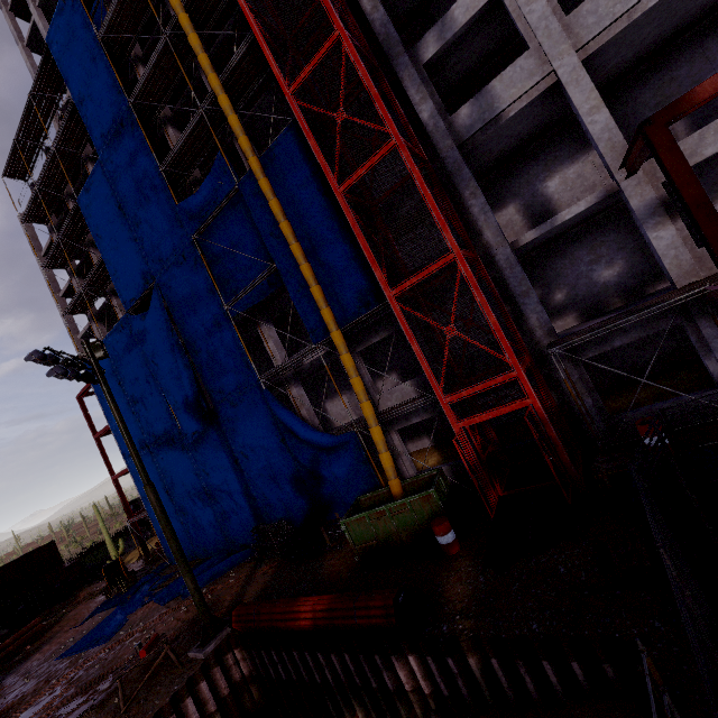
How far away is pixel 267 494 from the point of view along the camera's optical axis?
18.9 m

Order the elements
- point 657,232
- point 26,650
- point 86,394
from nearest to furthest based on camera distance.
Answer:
point 657,232, point 26,650, point 86,394

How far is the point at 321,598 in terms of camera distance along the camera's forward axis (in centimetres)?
1020

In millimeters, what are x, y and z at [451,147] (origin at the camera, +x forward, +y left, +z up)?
(12961, -3341, 7635)

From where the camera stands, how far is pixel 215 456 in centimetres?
2047

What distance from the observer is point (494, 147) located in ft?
45.3

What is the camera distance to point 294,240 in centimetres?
1447

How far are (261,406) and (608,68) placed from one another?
18933 millimetres

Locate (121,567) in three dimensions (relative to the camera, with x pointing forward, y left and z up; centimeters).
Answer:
(2512, 1661, -1456)

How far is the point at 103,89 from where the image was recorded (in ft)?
63.6

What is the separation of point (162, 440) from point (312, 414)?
11.1 meters

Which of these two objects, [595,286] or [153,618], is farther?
[153,618]

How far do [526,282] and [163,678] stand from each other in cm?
1774

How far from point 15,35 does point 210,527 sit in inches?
1884

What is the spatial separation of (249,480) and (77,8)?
26.9 meters

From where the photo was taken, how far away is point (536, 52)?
1136 cm

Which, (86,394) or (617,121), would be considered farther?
(86,394)

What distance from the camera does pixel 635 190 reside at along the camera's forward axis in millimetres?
10680

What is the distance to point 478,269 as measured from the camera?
513 inches

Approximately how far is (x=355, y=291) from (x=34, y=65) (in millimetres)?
43396

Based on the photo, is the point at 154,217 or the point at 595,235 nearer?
the point at 595,235

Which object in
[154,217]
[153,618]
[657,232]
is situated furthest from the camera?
[154,217]

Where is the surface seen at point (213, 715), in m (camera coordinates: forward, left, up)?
(10.81, 4.38, -10.73)
